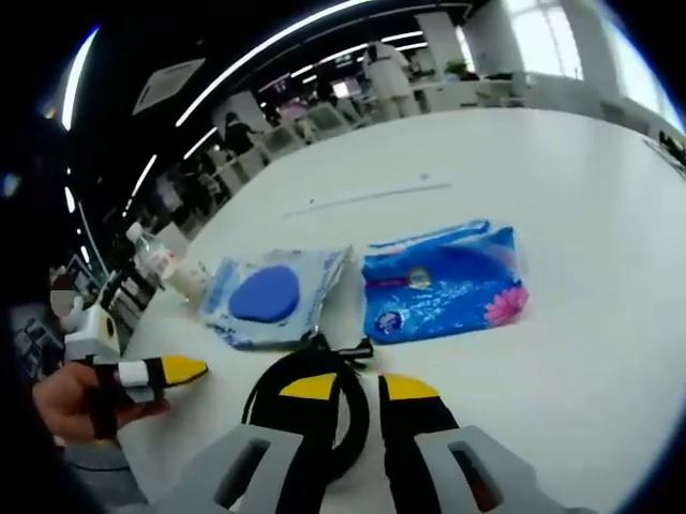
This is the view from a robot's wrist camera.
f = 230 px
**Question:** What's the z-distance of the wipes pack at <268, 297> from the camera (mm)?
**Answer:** 233

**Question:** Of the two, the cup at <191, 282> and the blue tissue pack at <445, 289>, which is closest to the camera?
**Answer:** blue tissue pack

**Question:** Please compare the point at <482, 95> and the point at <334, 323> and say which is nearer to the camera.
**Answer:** point at <334, 323>

